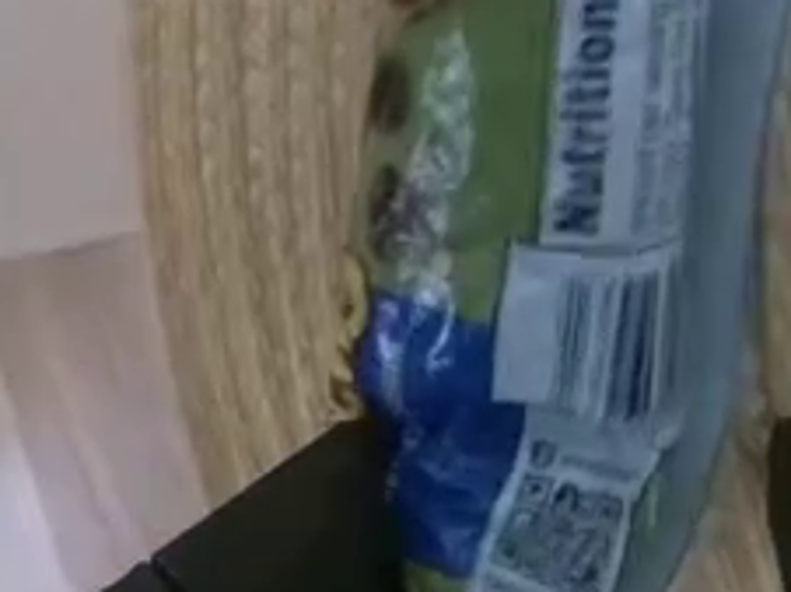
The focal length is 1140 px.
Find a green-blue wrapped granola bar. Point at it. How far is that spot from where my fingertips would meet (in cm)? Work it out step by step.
Where the fingertips would meet: at (584, 463), depth ~ 10.9 cm
Green-blue wrapped granola bar: at (558, 124), depth ~ 8.5 cm
Forward = object depth - fingertip depth = 8.5 - 10.9 = -2.4 cm
Right of the fingertips ~ -0.4 cm
Down from the fingertips ~ -2.9 cm
Straight-line distance = sqrt(forward**2 + right**2 + down**2) = sqrt((-2.4)**2 + (-0.4)**2 + (-2.9)**2) = 3.8 cm
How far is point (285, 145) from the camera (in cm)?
11.6
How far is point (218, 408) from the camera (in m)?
0.127
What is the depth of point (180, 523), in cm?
13.4
